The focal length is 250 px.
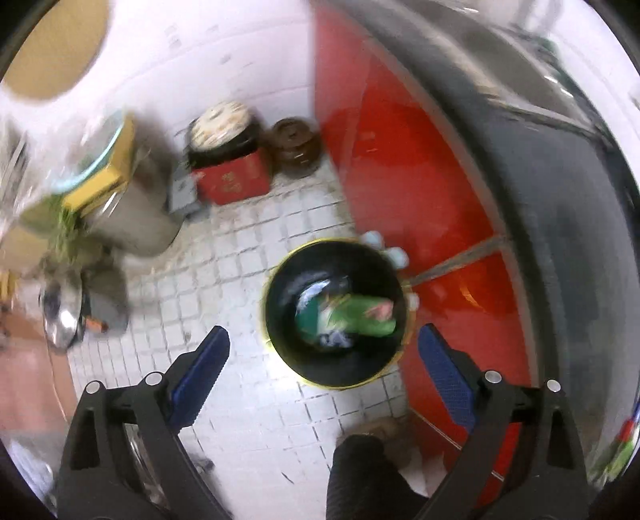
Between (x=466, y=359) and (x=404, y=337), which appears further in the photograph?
(x=404, y=337)

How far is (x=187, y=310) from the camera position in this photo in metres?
0.86

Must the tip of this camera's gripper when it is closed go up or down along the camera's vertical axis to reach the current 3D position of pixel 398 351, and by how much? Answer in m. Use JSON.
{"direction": "down", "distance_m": 0.115}

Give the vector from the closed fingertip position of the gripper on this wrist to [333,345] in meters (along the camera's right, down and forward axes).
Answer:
(0.029, 0.152, 0.386)

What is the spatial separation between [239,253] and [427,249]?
2.410 ft

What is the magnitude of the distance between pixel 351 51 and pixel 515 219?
46.2 centimetres

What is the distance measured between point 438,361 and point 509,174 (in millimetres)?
157

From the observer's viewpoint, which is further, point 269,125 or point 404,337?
point 269,125

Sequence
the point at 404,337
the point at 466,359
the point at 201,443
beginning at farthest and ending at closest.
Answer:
the point at 201,443 > the point at 404,337 > the point at 466,359

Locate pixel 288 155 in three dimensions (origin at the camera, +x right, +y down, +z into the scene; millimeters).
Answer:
(-116, -384, 839)

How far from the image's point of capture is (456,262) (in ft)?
0.99

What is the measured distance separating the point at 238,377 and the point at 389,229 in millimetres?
737

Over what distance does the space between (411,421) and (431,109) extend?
37.97 inches

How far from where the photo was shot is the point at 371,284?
1.609ft

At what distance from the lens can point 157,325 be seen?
2.750 feet

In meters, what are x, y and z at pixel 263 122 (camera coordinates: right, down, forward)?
(-0.242, -0.583, 0.901)

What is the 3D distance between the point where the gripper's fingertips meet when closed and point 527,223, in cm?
16.9

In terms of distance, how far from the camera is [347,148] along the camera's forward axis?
639 millimetres

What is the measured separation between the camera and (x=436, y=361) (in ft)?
0.29

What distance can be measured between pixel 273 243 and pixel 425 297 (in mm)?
647

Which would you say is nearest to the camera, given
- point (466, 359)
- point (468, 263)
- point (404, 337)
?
point (466, 359)

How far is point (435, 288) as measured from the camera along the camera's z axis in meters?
0.38

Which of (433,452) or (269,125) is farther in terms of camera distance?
(269,125)

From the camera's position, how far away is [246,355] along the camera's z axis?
0.83 meters

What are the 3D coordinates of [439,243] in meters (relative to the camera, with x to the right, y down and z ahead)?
(0.177, -0.026, 0.334)

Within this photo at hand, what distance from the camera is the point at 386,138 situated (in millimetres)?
397

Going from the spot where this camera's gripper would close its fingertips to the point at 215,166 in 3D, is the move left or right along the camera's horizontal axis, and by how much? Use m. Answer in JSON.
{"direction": "left", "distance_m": 0.348}
